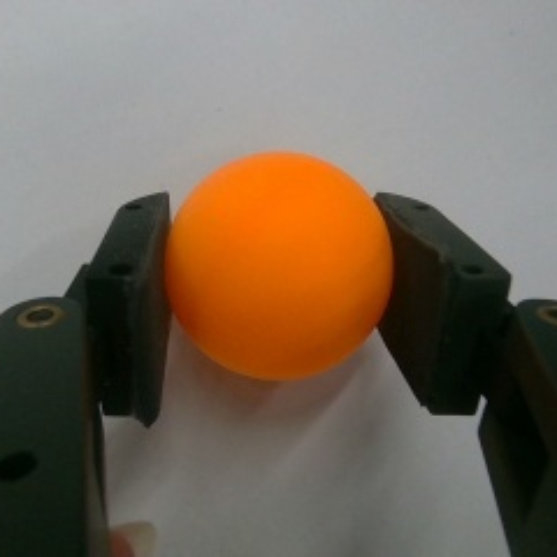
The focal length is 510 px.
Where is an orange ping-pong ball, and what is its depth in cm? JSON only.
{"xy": [277, 263], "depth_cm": 8.0}
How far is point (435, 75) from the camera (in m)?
0.15
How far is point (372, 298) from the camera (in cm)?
8.6
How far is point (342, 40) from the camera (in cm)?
14.9
